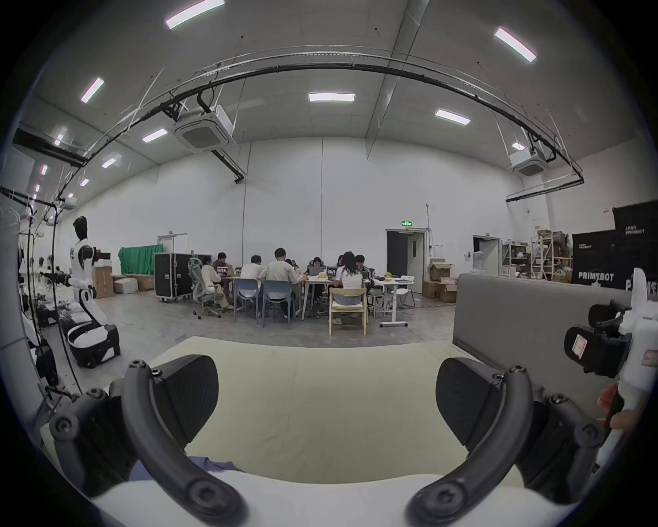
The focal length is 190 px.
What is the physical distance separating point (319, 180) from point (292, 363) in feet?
19.48

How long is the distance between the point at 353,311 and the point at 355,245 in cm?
348.7

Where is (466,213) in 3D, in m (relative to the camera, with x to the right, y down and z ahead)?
(5.286, -1.956, 6.130)

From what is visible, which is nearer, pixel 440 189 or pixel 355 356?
pixel 355 356

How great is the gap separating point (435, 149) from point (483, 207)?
3.09 m

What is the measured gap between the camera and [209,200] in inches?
231.48

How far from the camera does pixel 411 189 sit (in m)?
6.04

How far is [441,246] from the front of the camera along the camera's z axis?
6.10 metres

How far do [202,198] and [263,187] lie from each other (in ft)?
8.02

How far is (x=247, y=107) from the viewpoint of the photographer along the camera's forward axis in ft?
13.25

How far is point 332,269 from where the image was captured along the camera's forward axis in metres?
3.67

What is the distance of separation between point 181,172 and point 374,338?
8765mm

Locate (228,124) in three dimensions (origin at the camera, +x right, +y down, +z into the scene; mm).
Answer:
(-1816, -2530, 2608)

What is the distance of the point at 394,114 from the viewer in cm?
450.8

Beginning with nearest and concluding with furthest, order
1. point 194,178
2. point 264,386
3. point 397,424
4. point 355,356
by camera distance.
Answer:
point 397,424
point 264,386
point 355,356
point 194,178

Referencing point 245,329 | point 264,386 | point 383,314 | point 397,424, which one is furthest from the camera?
point 383,314

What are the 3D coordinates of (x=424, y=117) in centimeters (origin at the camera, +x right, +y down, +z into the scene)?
(291.9, -453.4, 441.3)

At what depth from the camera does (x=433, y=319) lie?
336.3 centimetres

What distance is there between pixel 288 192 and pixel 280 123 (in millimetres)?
2380

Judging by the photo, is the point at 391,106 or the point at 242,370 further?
the point at 391,106

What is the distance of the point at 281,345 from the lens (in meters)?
2.34

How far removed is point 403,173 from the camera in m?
6.03

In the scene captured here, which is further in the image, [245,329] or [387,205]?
[387,205]
